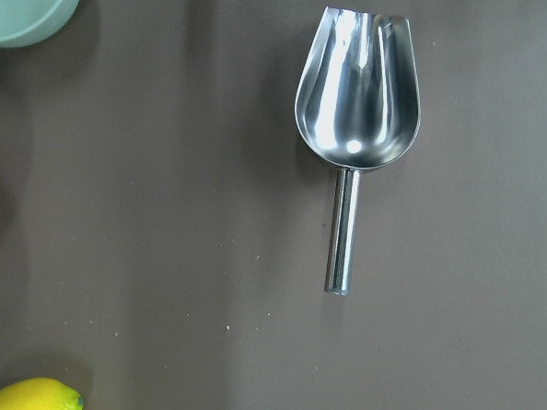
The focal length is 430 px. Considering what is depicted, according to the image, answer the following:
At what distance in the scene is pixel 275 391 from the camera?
36.8 cm

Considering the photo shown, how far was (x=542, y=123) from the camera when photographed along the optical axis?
364 mm

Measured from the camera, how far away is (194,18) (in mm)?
371

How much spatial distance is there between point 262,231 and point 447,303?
169 mm

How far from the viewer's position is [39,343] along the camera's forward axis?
0.372 meters

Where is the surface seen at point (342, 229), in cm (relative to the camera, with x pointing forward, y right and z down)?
(31.6, 5.1, 1.8)

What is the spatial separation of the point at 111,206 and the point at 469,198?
0.309 metres

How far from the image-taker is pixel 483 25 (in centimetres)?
36.6

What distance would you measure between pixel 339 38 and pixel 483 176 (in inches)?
6.68

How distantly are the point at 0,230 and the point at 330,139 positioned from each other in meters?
0.297

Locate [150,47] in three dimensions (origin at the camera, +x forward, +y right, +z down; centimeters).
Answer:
(37.3, -10.8, -13.9)

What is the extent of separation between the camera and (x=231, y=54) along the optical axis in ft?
1.217

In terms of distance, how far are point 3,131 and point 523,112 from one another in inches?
17.88

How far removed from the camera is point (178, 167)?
371 mm

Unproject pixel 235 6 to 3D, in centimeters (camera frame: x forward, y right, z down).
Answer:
(37.1, -3.4, -17.4)

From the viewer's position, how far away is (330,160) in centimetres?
31.9

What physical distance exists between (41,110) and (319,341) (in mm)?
316

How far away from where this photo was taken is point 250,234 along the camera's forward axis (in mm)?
369
